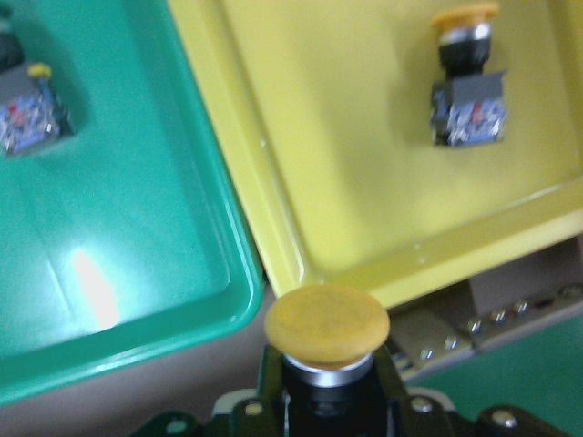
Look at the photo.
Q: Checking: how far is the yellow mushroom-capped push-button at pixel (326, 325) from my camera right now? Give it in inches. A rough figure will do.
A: 5
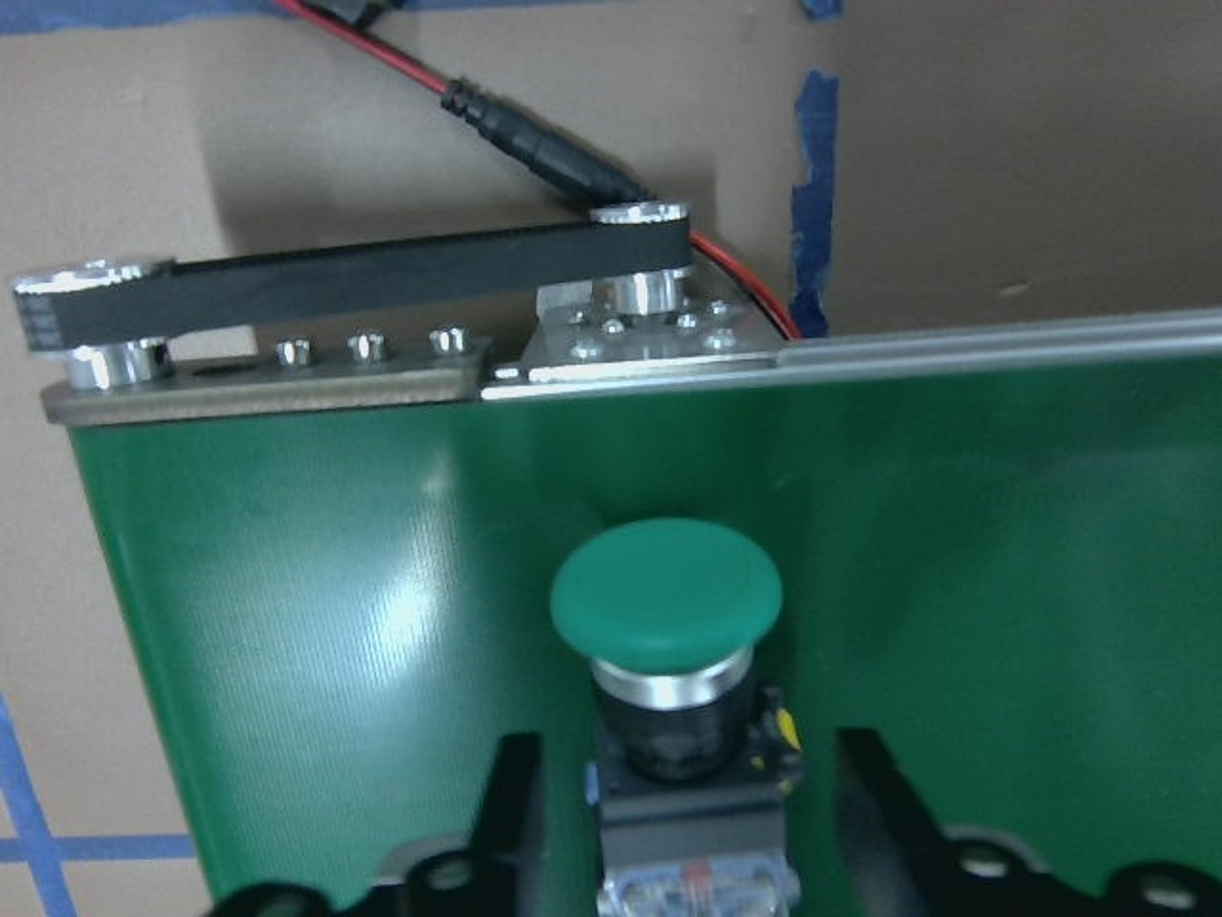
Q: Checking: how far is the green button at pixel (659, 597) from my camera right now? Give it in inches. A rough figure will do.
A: 6
